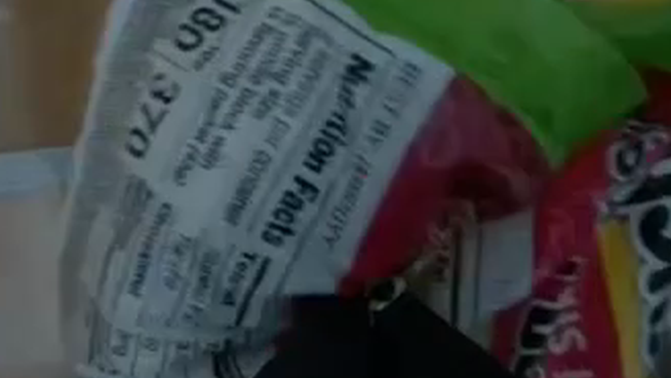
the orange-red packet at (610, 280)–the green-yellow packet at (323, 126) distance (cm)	5.3
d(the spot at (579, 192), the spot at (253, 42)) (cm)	5.4
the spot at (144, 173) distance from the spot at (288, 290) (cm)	2.7
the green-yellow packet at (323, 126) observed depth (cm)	9.3
